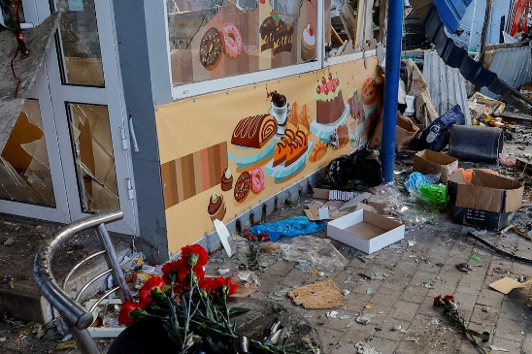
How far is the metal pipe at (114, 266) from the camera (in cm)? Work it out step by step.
Edge pixels: (99, 225), (127, 301)
Actual size ≈ 29.3 cm
Size in pixels = √((127 - 99)² + (301 - 225)²) = 81 px
Focal length ≈ 580 px
Distance = focal length · actual size / size in pixels = 580 · 29.3 / 81 = 209.8 cm
